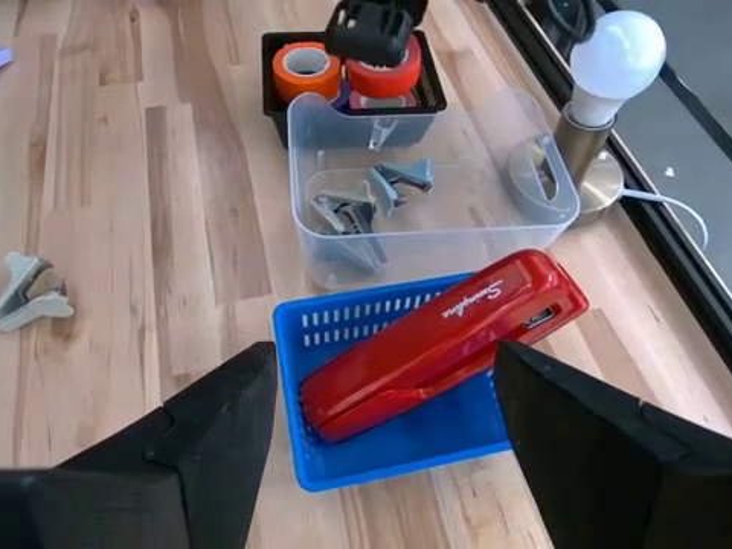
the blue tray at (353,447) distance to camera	0.317 metres
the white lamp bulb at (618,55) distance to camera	0.333 metres
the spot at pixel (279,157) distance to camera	0.453 metres
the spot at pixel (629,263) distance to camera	0.420 metres
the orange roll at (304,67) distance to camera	0.464 metres
